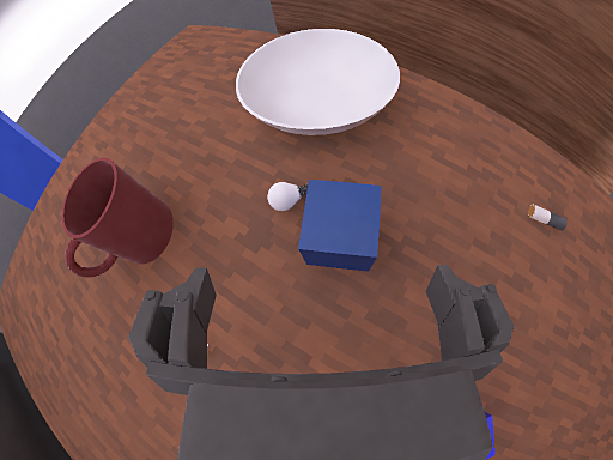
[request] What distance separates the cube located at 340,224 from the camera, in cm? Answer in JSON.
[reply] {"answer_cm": 19}
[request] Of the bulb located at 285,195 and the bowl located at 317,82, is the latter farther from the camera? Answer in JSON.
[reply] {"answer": true}
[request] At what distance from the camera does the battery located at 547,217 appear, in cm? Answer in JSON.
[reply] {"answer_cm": 21}
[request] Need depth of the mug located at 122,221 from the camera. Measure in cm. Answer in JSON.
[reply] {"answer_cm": 19}
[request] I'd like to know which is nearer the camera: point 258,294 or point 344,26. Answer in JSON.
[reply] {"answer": "point 258,294"}
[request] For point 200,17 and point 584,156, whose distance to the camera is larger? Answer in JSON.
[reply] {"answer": "point 200,17"}
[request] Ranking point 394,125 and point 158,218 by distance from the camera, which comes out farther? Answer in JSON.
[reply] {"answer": "point 394,125"}
